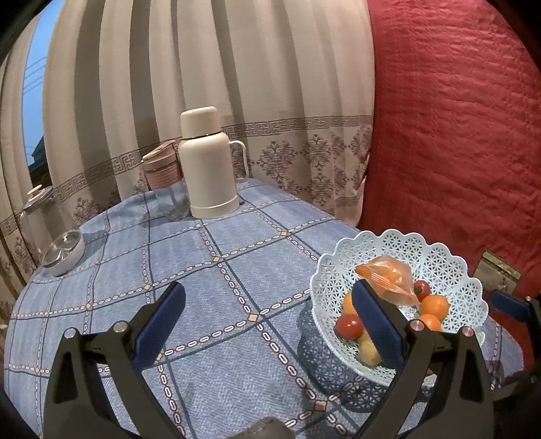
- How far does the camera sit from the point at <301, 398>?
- 136 mm
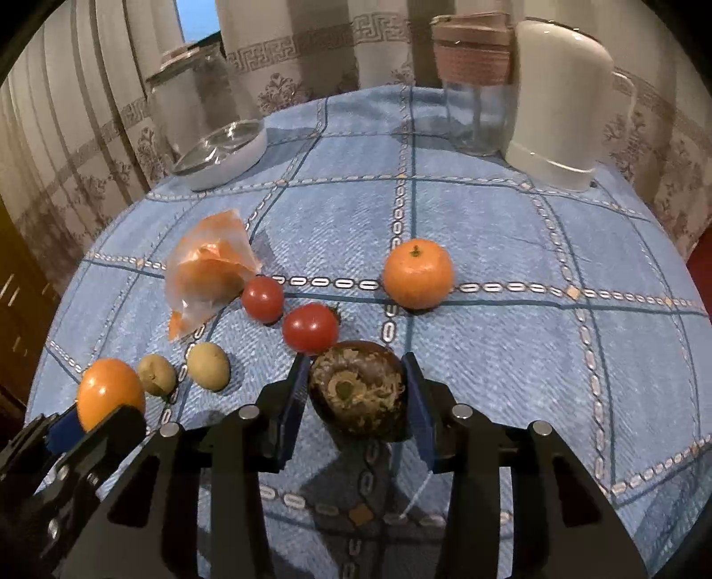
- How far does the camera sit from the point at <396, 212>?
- 206 mm
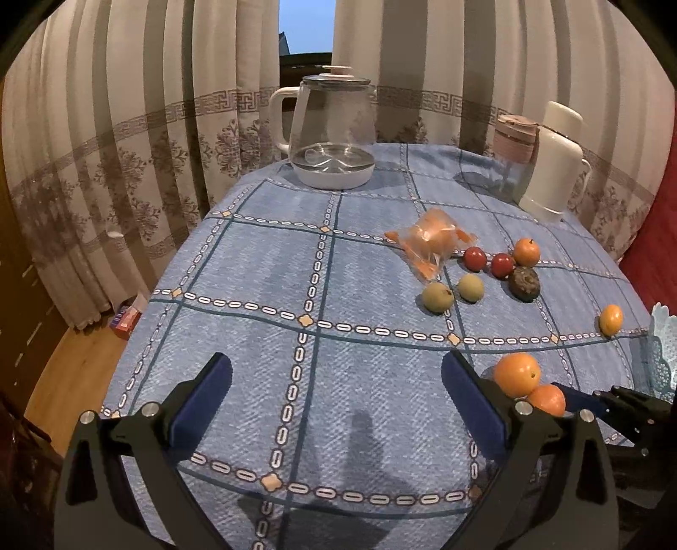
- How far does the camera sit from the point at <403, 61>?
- 431 mm
